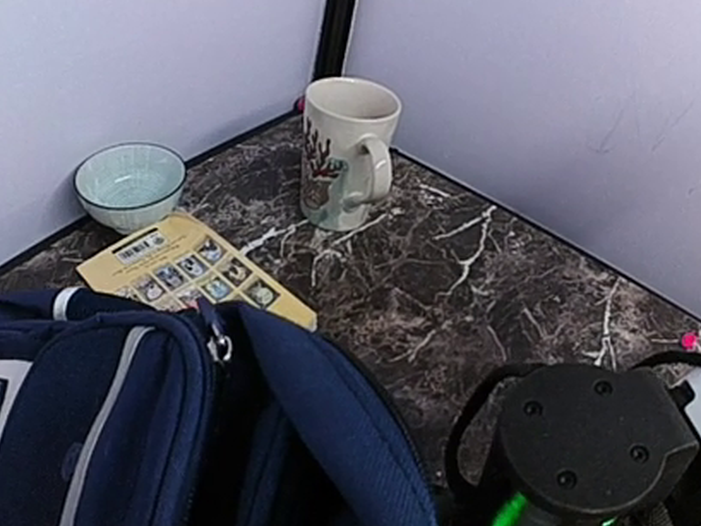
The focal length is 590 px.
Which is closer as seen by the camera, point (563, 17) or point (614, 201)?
point (563, 17)

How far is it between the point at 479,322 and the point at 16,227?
1.534ft

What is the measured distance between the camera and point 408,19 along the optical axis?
739mm

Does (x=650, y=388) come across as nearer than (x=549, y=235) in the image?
Yes

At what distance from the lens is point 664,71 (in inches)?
22.26

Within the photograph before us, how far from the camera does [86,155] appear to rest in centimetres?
56.6

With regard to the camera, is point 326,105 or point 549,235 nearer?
point 326,105

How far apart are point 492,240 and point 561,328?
13.7 centimetres

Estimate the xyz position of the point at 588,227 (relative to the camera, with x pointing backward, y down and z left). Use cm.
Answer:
(-71.9, -4.8, -30.8)

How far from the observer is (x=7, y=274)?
1.637 ft

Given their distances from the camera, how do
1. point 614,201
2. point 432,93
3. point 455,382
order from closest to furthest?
1. point 455,382
2. point 614,201
3. point 432,93

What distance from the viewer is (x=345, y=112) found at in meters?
0.589

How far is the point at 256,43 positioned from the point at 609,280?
513 mm

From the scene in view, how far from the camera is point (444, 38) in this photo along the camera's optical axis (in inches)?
28.38

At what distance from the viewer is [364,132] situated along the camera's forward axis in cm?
52.4

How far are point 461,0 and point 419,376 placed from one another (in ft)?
1.548

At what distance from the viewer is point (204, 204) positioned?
2.025 feet

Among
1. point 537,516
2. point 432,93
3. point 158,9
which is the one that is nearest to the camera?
point 537,516

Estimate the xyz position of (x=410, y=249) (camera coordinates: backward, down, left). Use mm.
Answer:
(-612, -14, -63)

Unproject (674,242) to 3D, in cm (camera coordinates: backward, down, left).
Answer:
(-65.0, -2.8, -39.9)

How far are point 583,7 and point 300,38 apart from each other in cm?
37.5

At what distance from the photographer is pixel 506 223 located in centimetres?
67.7

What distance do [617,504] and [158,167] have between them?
538 mm
